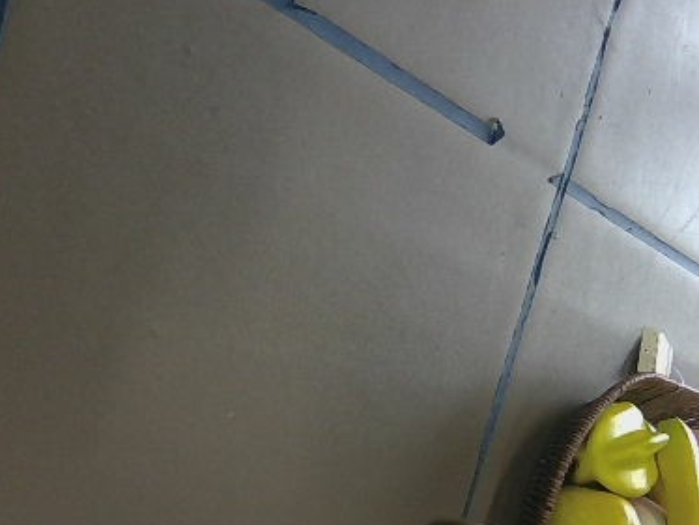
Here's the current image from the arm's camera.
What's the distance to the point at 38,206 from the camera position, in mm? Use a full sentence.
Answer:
The point at 38,206 sits 348 mm from the camera.
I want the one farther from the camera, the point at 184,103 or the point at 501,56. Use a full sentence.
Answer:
Of the point at 184,103 and the point at 501,56, the one farther from the camera is the point at 501,56.
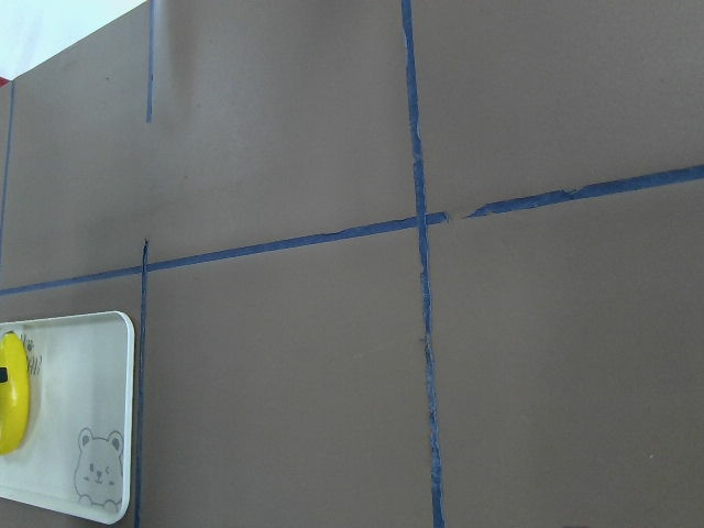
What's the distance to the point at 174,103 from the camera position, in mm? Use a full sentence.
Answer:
The point at 174,103 sits 682 mm from the camera.
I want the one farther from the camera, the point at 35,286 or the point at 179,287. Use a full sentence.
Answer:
Of the point at 35,286 and the point at 179,287, the one farther from the camera is the point at 35,286.
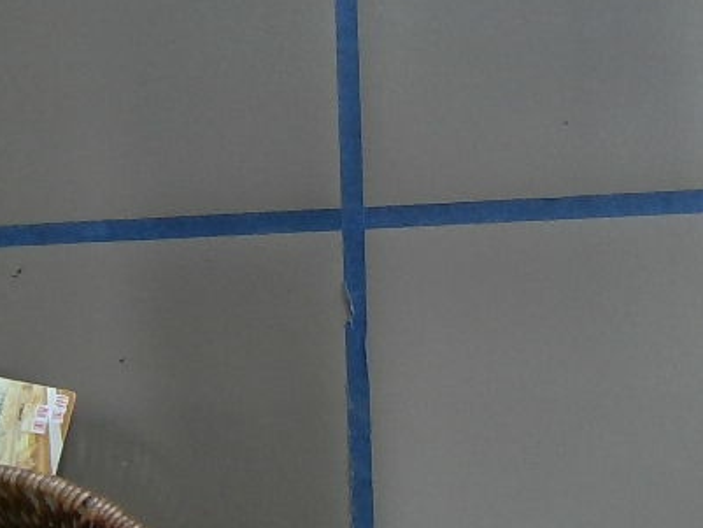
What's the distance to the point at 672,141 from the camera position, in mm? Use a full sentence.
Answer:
The point at 672,141 sits 352 mm from the camera.
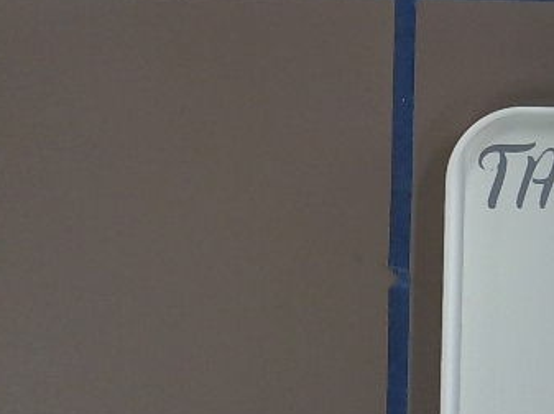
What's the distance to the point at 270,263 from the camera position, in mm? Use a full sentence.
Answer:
The point at 270,263 sits 362 mm from the camera.
